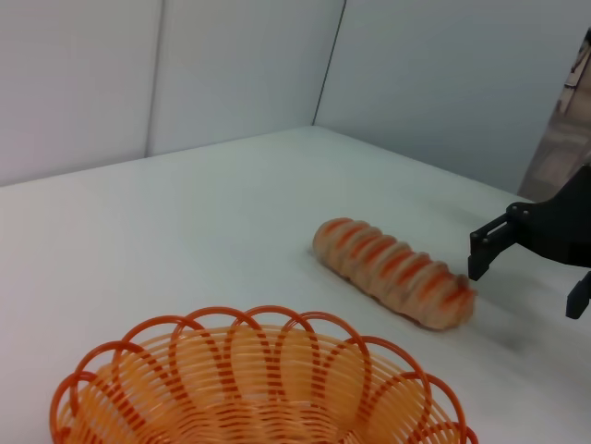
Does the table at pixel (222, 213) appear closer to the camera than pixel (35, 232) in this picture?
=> No
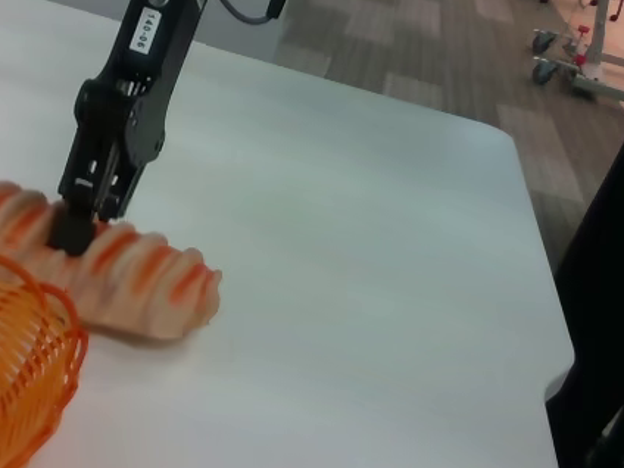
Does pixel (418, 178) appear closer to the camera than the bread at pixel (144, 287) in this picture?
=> No
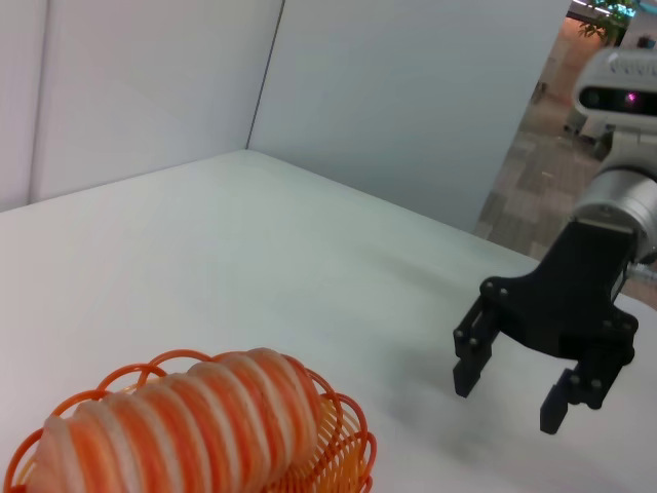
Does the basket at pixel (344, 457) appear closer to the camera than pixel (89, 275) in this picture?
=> Yes
